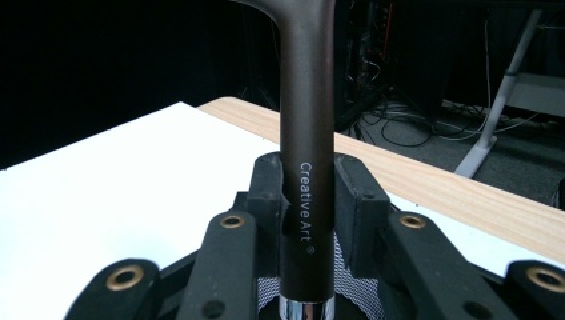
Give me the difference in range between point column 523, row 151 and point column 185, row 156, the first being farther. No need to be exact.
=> 1.02 metres
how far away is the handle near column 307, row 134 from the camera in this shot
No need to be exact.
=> 0.08 metres
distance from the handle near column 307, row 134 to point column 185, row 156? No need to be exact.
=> 0.30 metres
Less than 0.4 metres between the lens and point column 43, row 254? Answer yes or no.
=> yes
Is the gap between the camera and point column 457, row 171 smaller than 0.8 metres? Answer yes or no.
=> no
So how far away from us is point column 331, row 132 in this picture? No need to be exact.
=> 0.08 metres
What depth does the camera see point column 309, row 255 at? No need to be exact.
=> 0.08 metres
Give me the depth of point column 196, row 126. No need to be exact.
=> 0.42 metres
